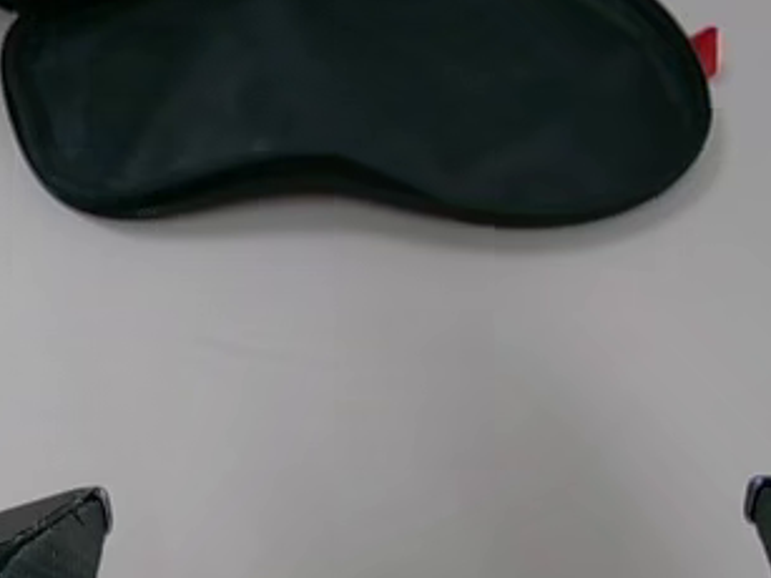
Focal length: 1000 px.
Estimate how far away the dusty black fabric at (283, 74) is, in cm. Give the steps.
Physical size ≈ 26.9 cm
Edge pixels: (3, 68), (706, 85)
Size in pixels = √((706 - 3)² + (85 - 68)²) = 703 px
Distance = focal length × physical size / size in pixels = 1000 × 26.9 / 703 = 38.3 cm
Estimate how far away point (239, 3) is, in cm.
38.1
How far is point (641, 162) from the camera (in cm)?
36.9
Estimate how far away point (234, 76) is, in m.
0.359
